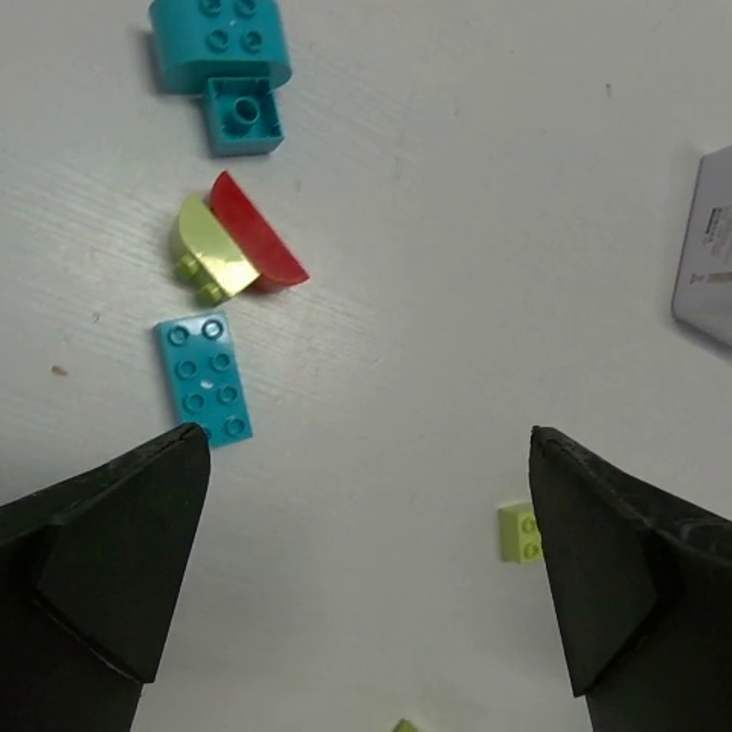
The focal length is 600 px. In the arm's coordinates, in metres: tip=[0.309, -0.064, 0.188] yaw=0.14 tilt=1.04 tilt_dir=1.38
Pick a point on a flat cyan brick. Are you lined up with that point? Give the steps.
Flat cyan brick: at (205, 378)
Going straight down, the gripper lands at: (217, 425)
Error right in the picture ≈ -0.007 m
Error up in the picture ≈ 0.022 m
Picture right, in the arm's axes = (cos(yaw), sin(yaw)) = (cos(0.14), sin(0.14)) = (0.990, 0.140)
Picture up, in the arm's axes = (-sin(yaw), cos(yaw)) = (-0.140, 0.990)
Move = error right * picture right + error up * picture up = -0.007 * (0.990, 0.140) + 0.022 * (-0.140, 0.990) = (-0.010, 0.021) m
New position = tip + move = (0.309, -0.064) + (-0.010, 0.021) = (0.299, -0.043) m
Distance to move = sqrt((-0.010)^2 + 0.021^2) = 0.023 m
Lined up (within 0.02 m)? 0.023 >= 0.02, so no
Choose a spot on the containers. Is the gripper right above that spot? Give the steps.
Containers: at (728, 252)
Going straight down, the gripper lands at: (217, 425)
Error right in the picture ≈ 0.354 m
Error up in the picture ≈ 0.124 m
Picture right, in the arm's axes = (cos(yaw), sin(yaw)) = (cos(0.14), sin(0.14)) = (0.990, 0.140)
Picture up, in the arm's axes = (-sin(yaw), cos(yaw)) = (-0.140, 0.990)
Move = error right * picture right + error up * picture up = 0.354 * (0.990, 0.140) + 0.124 * (-0.140, 0.990) = (0.333, 0.172) m
New position = tip + move = (0.309, -0.064) + (0.333, 0.172) = (0.642, 0.108) m
Distance to move = sqrt(0.333^2 + 0.172^2) = 0.375 m
Lined up (within 0.02 m)? 0.375 >= 0.02, so no
